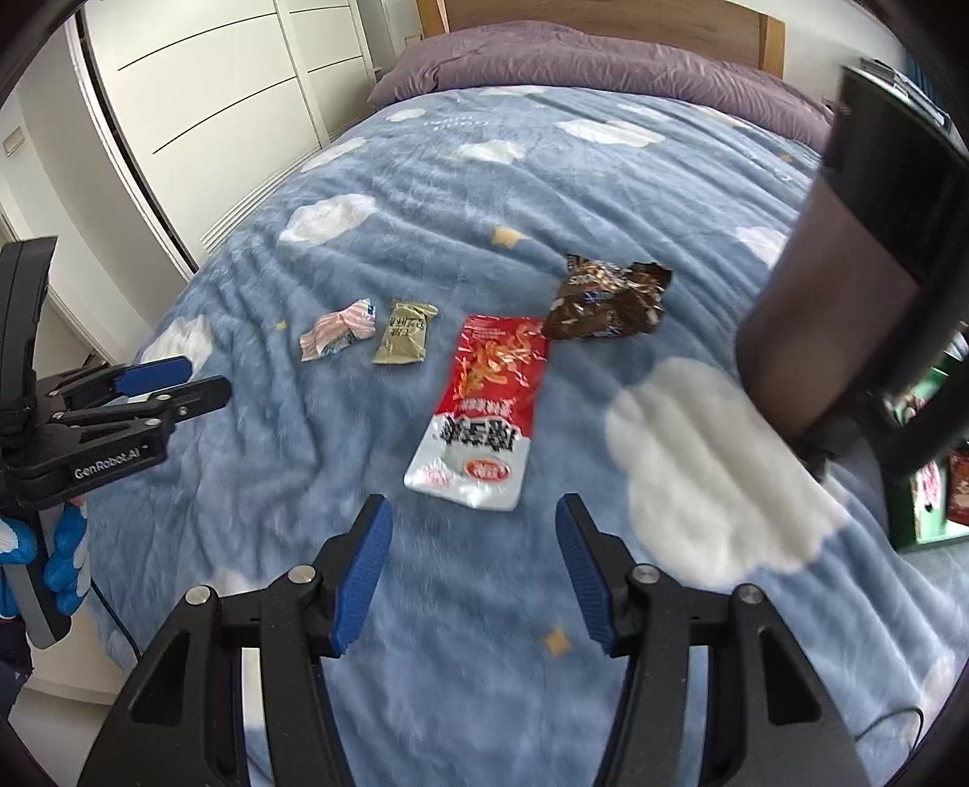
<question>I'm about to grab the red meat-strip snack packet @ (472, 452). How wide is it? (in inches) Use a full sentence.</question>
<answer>The red meat-strip snack packet @ (472, 452) is approximately 2.3 inches in width.</answer>
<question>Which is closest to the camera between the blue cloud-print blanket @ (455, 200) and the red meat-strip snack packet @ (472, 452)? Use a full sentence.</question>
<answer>Checking the blue cloud-print blanket @ (455, 200) against the red meat-strip snack packet @ (472, 452), the one with less depth is the red meat-strip snack packet.</answer>
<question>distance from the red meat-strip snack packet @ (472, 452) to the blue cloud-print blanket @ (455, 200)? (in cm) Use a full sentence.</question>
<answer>The vector from the red meat-strip snack packet @ (472, 452) to the blue cloud-print blanket @ (455, 200) has a length of 30.3 centimetres.</answer>
